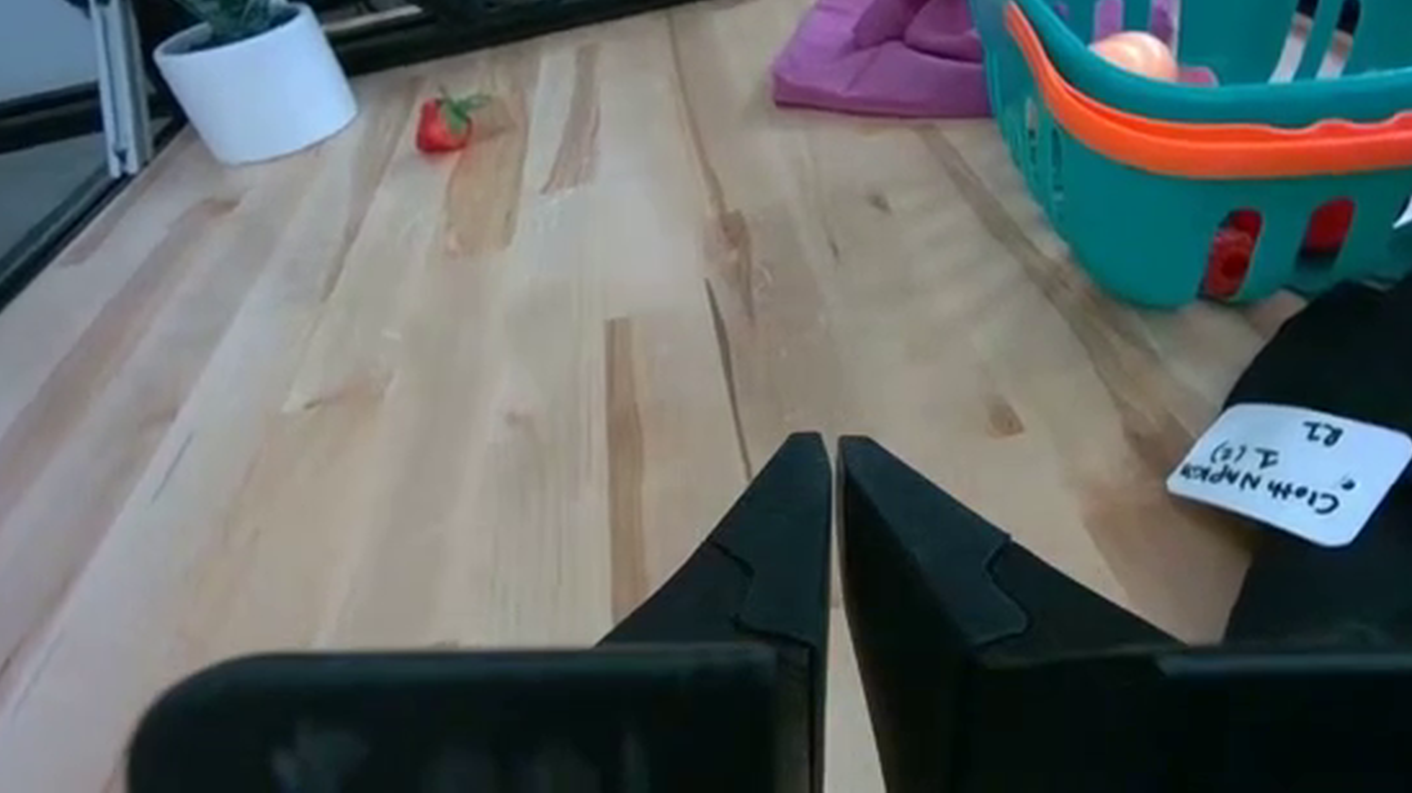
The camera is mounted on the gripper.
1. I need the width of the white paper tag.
Just about 4.7 cm.
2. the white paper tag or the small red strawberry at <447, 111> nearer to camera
Going with the white paper tag.
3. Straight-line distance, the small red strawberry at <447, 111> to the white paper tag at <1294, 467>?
47.6 cm
